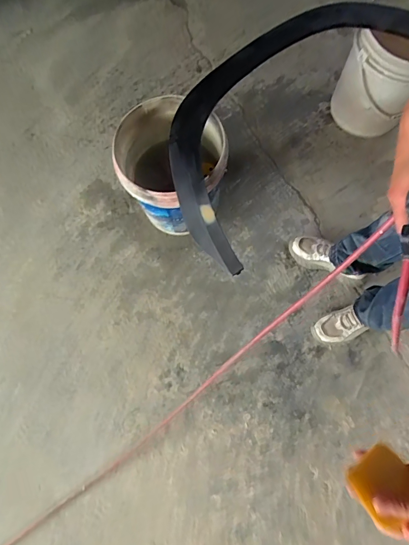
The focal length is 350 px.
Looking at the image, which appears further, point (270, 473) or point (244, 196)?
point (244, 196)

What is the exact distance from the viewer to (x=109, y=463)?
106.2cm

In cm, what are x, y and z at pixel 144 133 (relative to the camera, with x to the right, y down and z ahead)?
(-17.8, -41.4, 102.7)

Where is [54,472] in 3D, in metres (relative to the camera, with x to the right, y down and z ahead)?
(-0.447, 0.590, 1.058)

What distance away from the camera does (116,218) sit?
125.0cm

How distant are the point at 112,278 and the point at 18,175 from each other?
20.40 inches

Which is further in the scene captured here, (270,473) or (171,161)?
(270,473)

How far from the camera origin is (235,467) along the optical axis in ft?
3.503

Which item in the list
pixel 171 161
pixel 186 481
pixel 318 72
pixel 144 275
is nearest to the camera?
pixel 171 161

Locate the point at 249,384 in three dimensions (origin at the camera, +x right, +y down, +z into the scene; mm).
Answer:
(139, 346, 1119)

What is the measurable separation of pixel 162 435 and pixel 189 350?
259mm

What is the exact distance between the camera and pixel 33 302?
1181mm

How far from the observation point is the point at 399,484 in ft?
1.417

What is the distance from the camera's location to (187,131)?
0.920m

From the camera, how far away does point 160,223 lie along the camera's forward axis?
116.2 cm

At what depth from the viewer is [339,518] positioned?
3.432 ft

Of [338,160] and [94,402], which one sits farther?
[338,160]

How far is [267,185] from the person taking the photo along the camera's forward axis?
1.280 meters

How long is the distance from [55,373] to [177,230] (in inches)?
23.88

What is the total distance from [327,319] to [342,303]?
4.37 inches

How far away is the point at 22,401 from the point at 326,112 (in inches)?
57.70

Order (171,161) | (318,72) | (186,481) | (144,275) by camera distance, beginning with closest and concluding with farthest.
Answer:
(171,161) < (186,481) < (144,275) < (318,72)

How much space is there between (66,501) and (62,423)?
20.9 centimetres
